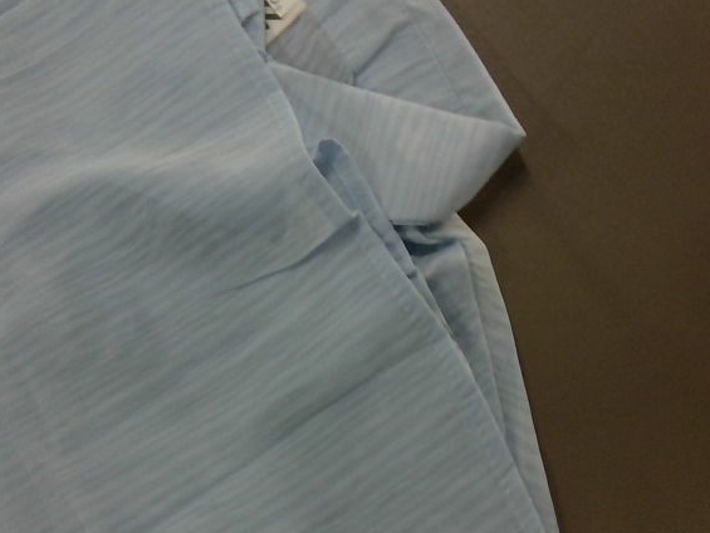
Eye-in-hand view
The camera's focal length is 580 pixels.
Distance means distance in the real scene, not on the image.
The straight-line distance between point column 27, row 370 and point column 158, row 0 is 16.5 cm.
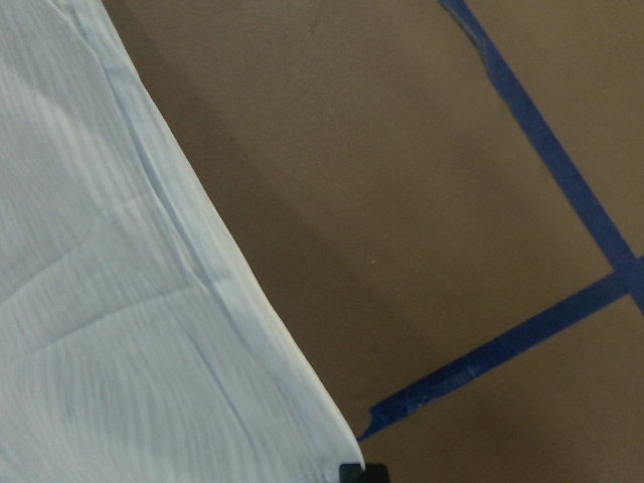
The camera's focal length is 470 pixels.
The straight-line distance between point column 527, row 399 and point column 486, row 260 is 5.8 cm.
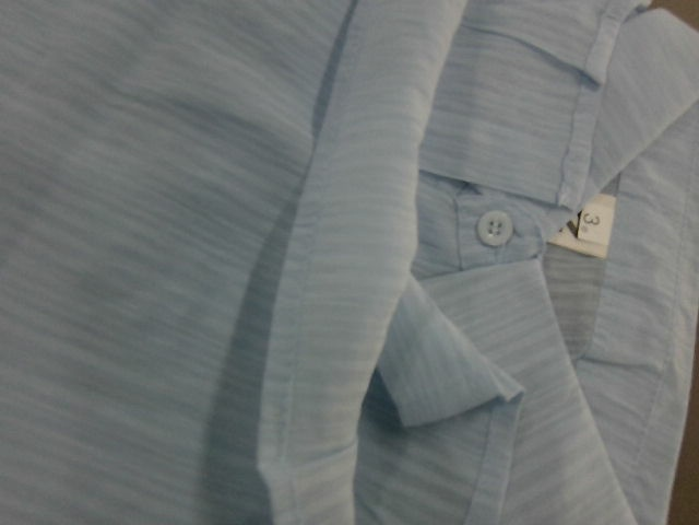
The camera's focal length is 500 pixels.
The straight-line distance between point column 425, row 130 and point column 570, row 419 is 10.9 cm.
